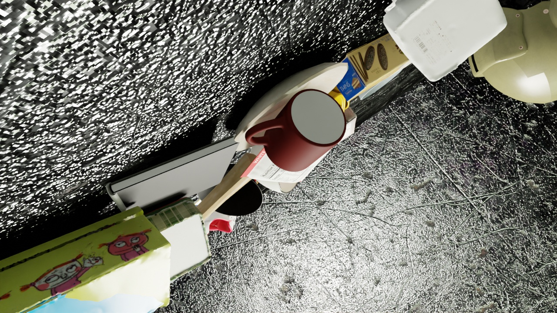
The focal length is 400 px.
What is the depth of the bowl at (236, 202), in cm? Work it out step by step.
Edges: (200, 199), (260, 188)
Actual size ≈ 11.2 cm
Size in pixels = sqrt((260 - 200)^2 + (199 - 188)^2) = 61 px
Distance from the camera = focal length * actual size / size in pixels = 400 * 11.2 / 61 = 73.4 cm
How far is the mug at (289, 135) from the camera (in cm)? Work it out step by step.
Edges: (268, 157), (338, 103)
Actual size ≈ 10.4 cm
Size in pixels = sqrt((338 - 268)^2 + (157 - 103)^2) = 88 px
Distance from the camera = focal length * actual size / size in pixels = 400 * 10.4 / 88 = 47.3 cm
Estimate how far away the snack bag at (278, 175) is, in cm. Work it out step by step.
Edges: (251, 153), (353, 129)
Actual size ≈ 16.1 cm
Size in pixels = sqrt((353 - 251)^2 + (153 - 129)^2) = 105 px
Distance from the camera = focal length * actual size / size in pixels = 400 * 16.1 / 105 = 61.3 cm
